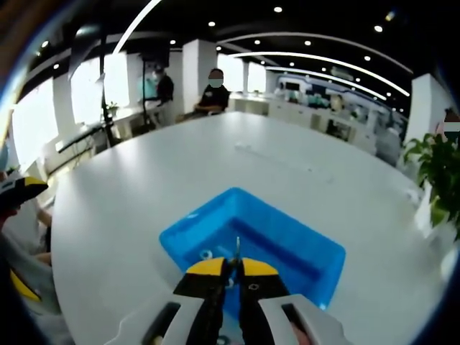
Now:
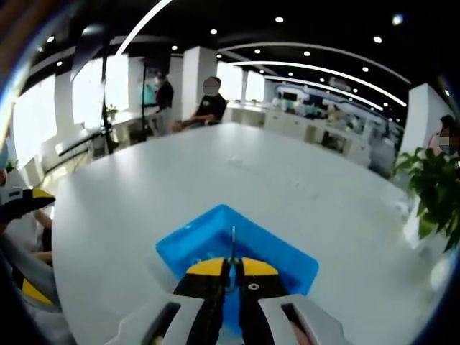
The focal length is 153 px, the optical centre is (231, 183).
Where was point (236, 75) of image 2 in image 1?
[237, 66]
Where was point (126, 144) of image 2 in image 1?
[128, 138]
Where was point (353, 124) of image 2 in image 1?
[357, 114]
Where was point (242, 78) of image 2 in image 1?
[243, 70]
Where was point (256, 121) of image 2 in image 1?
[260, 111]
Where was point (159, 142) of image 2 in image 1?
[162, 132]
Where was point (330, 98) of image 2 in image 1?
[333, 87]
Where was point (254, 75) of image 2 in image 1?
[255, 66]
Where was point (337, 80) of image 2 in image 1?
[339, 70]
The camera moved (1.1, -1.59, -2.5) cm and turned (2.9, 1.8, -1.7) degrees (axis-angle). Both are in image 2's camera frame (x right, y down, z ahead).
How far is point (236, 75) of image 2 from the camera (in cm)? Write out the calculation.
Same point in image 1: (237, 66)
Lens distortion: too large to triangulate
Depth ~ 430.8 cm
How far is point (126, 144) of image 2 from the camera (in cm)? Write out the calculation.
Same point in image 1: (128, 138)
Lens distortion: too large to triangulate
Depth ~ 209.8 cm
